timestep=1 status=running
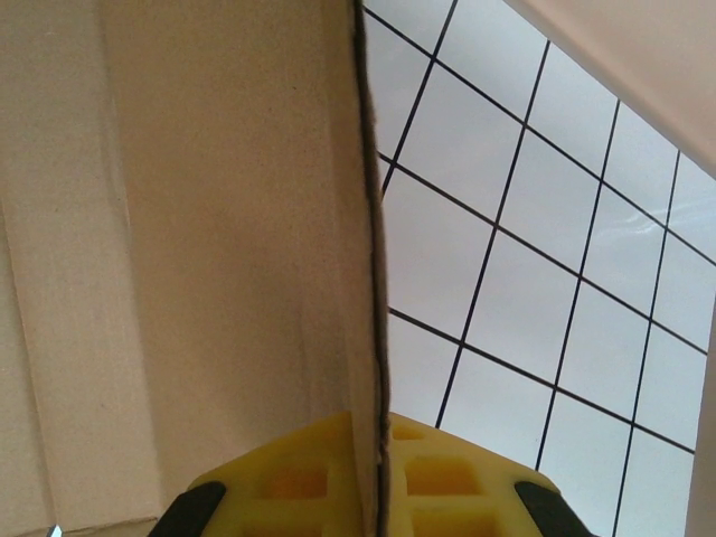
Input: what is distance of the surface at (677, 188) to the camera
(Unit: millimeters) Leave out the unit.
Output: 462
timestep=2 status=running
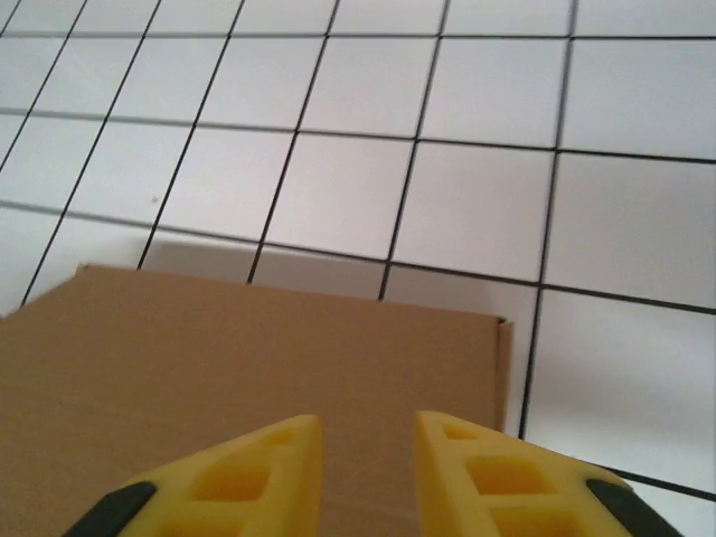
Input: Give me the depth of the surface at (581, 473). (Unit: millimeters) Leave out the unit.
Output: 64
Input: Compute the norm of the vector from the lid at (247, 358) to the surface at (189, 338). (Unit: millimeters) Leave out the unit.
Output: 39
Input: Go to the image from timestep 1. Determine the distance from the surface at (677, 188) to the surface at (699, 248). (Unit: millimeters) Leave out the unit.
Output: 69
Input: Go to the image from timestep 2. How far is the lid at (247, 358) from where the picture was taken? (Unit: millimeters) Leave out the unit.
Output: 227
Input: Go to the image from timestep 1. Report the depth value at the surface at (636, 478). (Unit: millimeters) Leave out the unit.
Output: 385
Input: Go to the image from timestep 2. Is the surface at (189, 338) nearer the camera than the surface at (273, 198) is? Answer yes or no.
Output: yes
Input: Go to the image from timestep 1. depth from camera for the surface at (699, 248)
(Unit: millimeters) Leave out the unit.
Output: 466
